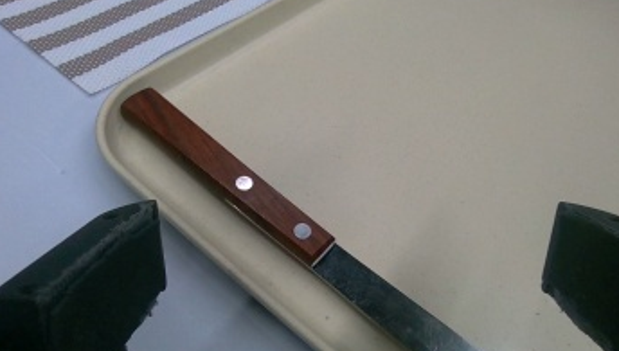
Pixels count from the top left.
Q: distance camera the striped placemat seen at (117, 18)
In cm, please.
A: approximately 20.5 centimetres
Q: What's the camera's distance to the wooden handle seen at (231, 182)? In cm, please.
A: approximately 13.9 centimetres
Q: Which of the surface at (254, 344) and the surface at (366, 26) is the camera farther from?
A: the surface at (366, 26)
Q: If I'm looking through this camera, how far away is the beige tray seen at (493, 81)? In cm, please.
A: approximately 21.0 centimetres
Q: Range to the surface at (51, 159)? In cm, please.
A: approximately 15.2 centimetres
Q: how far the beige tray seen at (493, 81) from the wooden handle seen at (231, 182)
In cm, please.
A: approximately 15.6 centimetres
